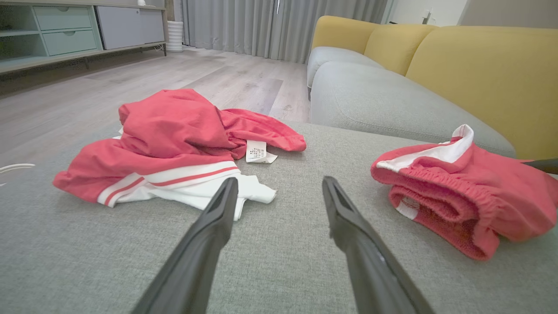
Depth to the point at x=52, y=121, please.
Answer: 99.8 cm
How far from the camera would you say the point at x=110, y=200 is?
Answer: 18.0 cm
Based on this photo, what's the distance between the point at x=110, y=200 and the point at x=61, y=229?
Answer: 4.0 cm
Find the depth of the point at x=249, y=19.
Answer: 308.9 cm
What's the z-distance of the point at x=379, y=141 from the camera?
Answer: 36.6 cm
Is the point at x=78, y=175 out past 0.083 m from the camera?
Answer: yes
